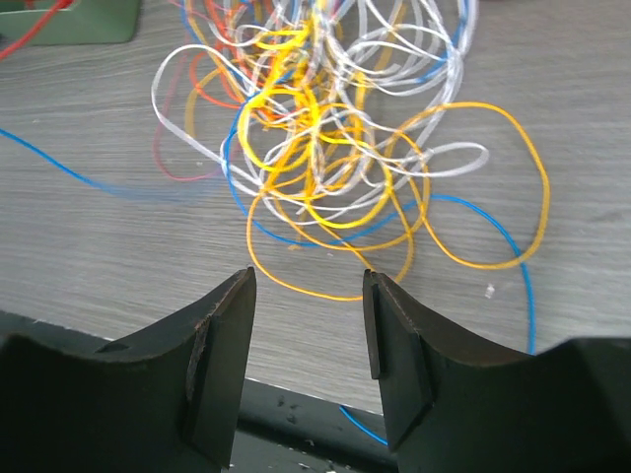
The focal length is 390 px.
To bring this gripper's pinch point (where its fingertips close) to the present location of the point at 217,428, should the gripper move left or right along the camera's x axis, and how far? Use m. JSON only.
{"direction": "left", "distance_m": 0.022}

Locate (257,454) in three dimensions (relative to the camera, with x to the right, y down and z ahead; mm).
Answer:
(-46, 172, 301)

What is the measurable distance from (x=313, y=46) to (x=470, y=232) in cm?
15.8

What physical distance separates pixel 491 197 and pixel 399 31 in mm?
133

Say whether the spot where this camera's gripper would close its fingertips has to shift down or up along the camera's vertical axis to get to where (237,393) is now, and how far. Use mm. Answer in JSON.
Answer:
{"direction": "down", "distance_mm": 30}

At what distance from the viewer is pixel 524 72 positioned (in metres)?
0.240

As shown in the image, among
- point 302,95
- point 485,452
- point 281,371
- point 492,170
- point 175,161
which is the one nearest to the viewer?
point 485,452

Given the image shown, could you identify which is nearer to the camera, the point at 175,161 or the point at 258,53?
the point at 258,53

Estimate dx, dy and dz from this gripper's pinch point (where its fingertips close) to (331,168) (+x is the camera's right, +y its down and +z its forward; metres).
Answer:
(0.013, -0.067, 0.129)

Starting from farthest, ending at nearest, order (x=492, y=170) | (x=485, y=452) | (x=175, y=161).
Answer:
(x=175, y=161) > (x=492, y=170) > (x=485, y=452)

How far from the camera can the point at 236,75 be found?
32.0 centimetres

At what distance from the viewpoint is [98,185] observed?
38.2 centimetres

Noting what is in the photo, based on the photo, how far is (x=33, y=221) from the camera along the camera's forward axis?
1.377 ft

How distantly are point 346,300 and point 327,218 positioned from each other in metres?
0.061

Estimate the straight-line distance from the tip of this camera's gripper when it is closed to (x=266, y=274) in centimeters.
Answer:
15.8

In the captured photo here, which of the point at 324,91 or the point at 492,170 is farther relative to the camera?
the point at 324,91

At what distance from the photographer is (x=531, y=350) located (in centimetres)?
23.2

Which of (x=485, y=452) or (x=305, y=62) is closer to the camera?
(x=485, y=452)

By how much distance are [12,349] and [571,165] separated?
10.60 inches

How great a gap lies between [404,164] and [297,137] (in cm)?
7.7

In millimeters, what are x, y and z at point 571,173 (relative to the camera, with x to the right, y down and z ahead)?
(152, -37, 228)

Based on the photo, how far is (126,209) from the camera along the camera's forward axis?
366 millimetres

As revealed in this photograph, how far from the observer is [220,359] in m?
0.098

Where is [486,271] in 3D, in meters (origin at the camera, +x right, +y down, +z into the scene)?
(0.108, 0.023, 0.244)

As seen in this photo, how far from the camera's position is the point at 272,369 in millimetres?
299

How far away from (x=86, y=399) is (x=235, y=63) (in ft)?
1.047

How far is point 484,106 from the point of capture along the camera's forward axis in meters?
0.248
